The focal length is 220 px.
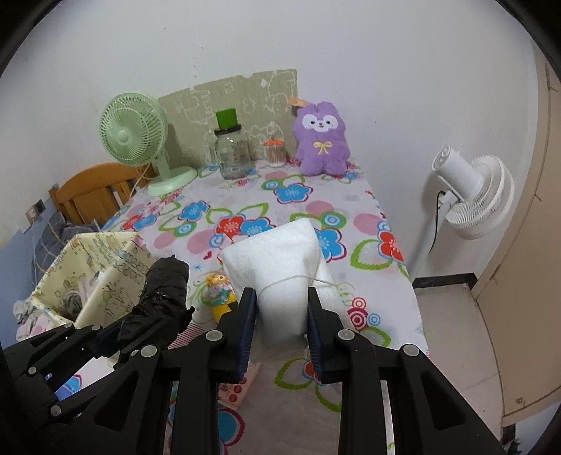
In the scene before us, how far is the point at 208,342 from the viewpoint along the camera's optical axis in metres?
0.073

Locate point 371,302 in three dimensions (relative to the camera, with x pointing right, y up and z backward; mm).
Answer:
(113, -75, -237)

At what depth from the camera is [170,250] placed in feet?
1.161

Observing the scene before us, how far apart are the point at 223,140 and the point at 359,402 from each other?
0.555m

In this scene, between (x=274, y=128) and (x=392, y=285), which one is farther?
(x=274, y=128)

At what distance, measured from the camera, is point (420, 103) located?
45.6 cm

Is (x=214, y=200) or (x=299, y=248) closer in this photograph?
(x=299, y=248)

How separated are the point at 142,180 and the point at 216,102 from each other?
0.413m

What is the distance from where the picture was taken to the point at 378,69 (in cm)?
42.0

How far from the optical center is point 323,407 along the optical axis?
0.153 m

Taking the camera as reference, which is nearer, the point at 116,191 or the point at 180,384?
the point at 180,384

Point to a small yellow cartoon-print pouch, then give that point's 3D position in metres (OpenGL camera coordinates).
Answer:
(221,298), at (-0.067, -0.068, -0.240)

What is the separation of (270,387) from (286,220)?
0.275 metres

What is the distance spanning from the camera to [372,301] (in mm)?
238

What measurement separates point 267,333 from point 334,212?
0.315 meters

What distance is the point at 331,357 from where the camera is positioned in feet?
0.228

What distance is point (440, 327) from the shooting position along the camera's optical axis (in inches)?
32.16

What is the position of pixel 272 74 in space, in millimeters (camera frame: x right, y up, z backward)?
(-16, 466, -478)
